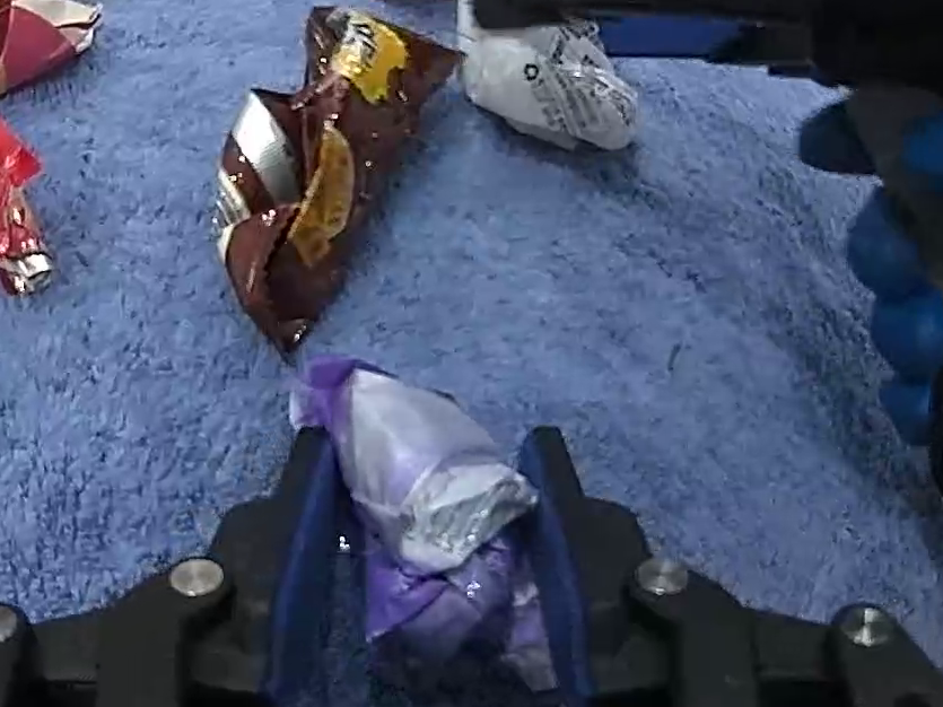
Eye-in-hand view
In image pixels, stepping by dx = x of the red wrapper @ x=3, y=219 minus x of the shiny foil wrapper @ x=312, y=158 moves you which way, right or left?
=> left
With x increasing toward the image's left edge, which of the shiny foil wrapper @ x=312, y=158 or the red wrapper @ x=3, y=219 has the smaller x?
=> the shiny foil wrapper
